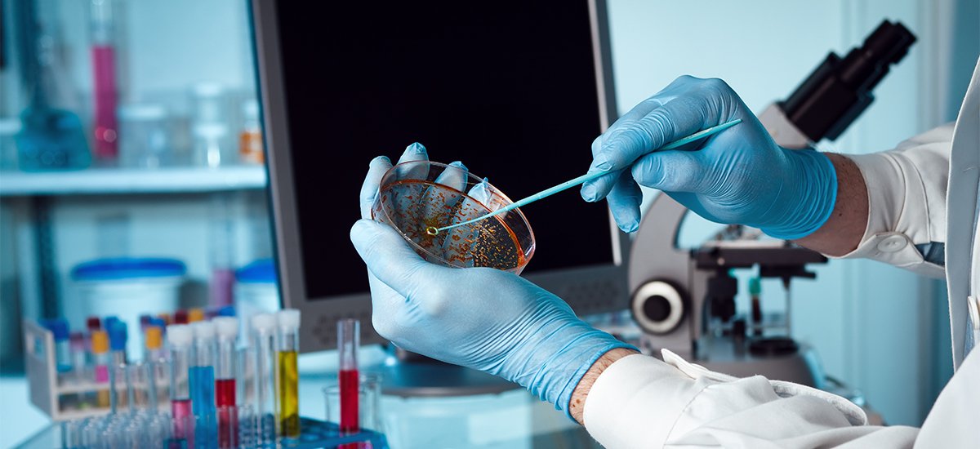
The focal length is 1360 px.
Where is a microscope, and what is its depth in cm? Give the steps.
Pixel: (704, 271)
Edges: (680, 353), (886, 20)
Apparent span = √((886 - 680)² + (353 - 20)²) = 392 px
Real span ≈ 35.1 cm
Distance = focal length × real span / apparent span = 1360 × 35.1 / 392 = 121.8 cm
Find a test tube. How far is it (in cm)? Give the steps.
Pixel: (265, 375)
Edges: (264, 313), (265, 443)
Apparent span = √((265 - 264)² + (443 - 313)²) = 130 px
Real span ≈ 9.8 cm
Distance = focal length × real span / apparent span = 1360 × 9.8 / 130 = 102.5 cm
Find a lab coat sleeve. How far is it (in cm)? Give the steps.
Pixel: (906, 200)
Edges: (893, 264), (919, 135)
Apparent span = √((919 - 893)² + (264 - 135)²) = 132 px
Real span ≈ 9.4 cm
Distance = focal length × real span / apparent span = 1360 × 9.4 / 132 = 96.8 cm
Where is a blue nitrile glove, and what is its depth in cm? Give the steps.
Pixel: (472, 310)
Edges: (351, 235), (580, 376)
Apparent span = √((580 - 351)² + (376 - 235)²) = 269 px
Real span ≈ 15.7 cm
Distance = focal length × real span / apparent span = 1360 × 15.7 / 269 = 79.4 cm
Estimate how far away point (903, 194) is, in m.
0.97
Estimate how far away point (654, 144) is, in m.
0.85
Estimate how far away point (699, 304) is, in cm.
122.6
